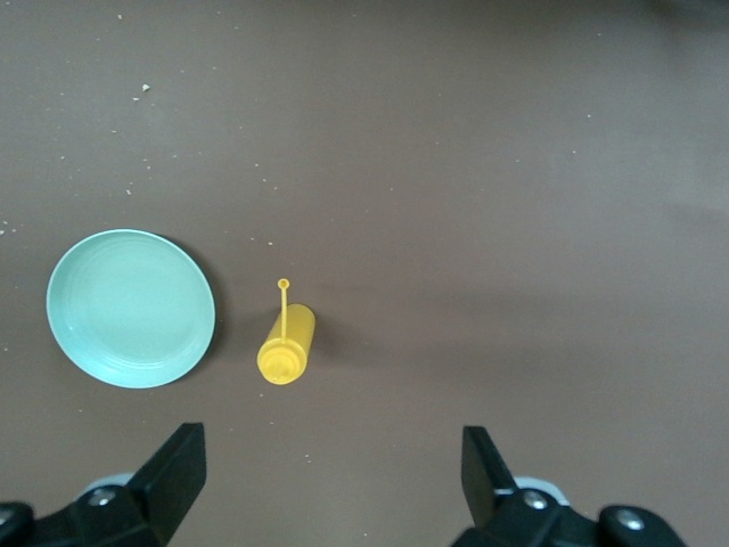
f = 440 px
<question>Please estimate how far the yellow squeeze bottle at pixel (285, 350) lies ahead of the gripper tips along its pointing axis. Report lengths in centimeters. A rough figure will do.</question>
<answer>25</answer>
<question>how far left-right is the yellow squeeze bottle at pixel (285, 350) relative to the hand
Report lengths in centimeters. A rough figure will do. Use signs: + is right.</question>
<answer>-6</answer>
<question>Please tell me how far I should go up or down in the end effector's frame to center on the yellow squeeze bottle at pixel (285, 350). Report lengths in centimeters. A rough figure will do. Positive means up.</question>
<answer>-4</answer>
